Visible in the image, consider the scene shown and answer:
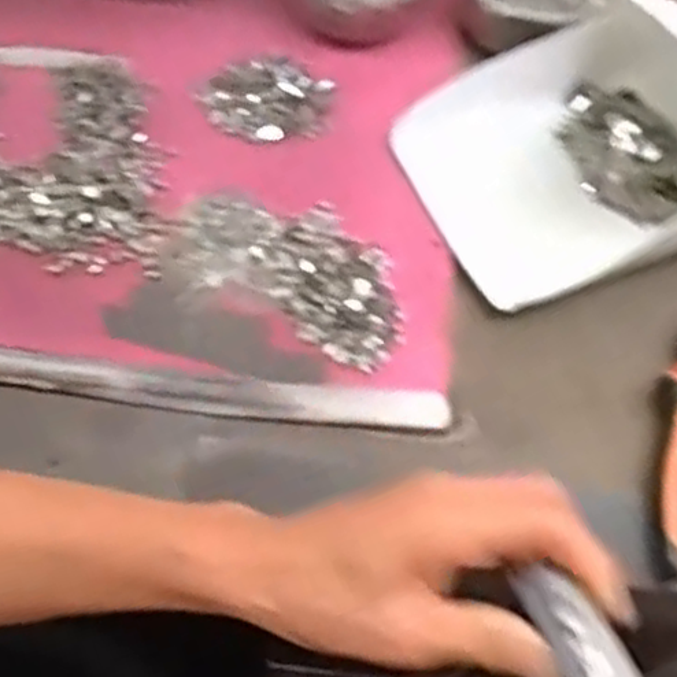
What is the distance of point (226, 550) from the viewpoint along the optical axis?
0.365m

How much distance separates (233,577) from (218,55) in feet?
1.252

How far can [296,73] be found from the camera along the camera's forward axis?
1.987ft

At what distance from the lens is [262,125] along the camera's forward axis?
1.946 ft

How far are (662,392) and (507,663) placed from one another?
21.6 centimetres

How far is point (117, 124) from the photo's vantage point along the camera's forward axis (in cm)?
57.8

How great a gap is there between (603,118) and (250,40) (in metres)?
0.228

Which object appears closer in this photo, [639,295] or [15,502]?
[15,502]

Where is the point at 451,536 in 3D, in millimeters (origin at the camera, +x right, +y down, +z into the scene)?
(40, 71, 350)

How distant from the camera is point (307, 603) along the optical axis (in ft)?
1.166

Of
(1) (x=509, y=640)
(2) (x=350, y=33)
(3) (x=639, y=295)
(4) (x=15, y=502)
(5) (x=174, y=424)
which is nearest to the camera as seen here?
(1) (x=509, y=640)

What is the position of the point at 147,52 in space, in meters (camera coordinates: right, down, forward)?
(-0.127, -0.189, 0.630)

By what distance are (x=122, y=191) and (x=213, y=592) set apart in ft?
0.901

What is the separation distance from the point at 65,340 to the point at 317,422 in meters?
0.142

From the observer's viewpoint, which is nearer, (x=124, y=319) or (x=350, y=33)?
(x=124, y=319)

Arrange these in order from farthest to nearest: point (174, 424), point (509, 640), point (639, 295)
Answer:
point (639, 295), point (174, 424), point (509, 640)

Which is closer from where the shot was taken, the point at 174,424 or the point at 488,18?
the point at 174,424

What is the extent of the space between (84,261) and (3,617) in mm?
214

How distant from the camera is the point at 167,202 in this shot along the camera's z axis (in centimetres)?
55.5

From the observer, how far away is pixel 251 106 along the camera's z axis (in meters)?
0.592

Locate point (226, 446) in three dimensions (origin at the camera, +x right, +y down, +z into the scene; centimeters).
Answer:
(-5.9, 5.6, 50.0)

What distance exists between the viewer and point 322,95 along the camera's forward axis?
60.8 cm

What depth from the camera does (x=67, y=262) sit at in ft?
1.739
